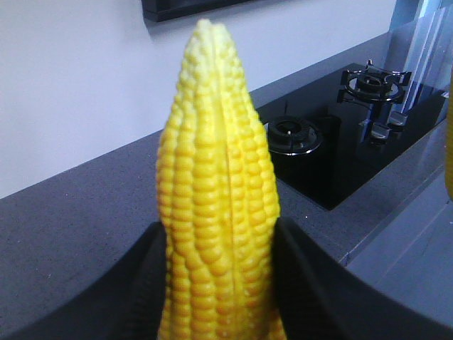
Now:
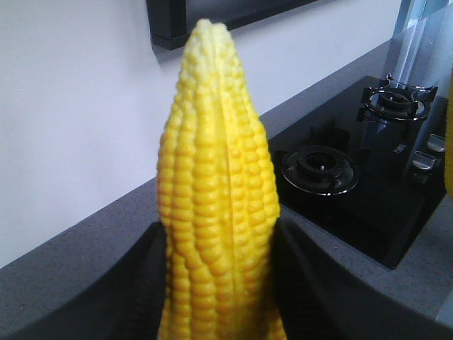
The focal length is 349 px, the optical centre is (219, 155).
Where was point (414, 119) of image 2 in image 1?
[387, 99]
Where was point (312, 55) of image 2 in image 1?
[300, 41]
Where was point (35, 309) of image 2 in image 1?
[39, 219]
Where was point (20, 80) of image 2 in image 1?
[35, 39]
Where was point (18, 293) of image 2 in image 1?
[27, 208]
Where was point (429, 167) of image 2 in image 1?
[385, 136]
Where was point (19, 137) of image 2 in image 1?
[33, 85]
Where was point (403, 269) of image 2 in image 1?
[337, 209]
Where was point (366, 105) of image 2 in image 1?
[345, 87]
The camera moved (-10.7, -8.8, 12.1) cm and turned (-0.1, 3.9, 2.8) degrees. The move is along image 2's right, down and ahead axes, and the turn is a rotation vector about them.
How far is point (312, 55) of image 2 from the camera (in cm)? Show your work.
In image 1: (300, 41)
Lens distortion: small
Corrected for the turn = (300, 41) rotated by (0.1, -3.9, -2.8) degrees = (270, 39)
Parallax in x = 270 − 312 = -42 px
Pixels from centre = 270 − 219 = 51 px
Depth = (focal length × move right − pixels from centre × move ahead) / parallax = (349 × (-10.7) − 51 × 12.1) / (-42) = (-3734.3 − 617.1) / (-42) = -4351.4 / (-42) = 103.6 cm
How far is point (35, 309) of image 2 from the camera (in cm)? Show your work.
In image 1: (39, 219)
Lens distortion: small
Corrected for the turn = (39, 219) rotated by (0.1, -3.9, -2.8) degrees = (11, 230)
Parallax in y = 230 − 309 = -79 px
Pixels from centre = 230 − 155 = 75 px
Depth = (focal length × move down − pixels from centre × move ahead) / parallax = (349 × (-8.8) − 75 × 12.1) / (-79) = (-3071.2 − 907.5) / (-79) = -3978.7 / (-79) = 50.4 cm
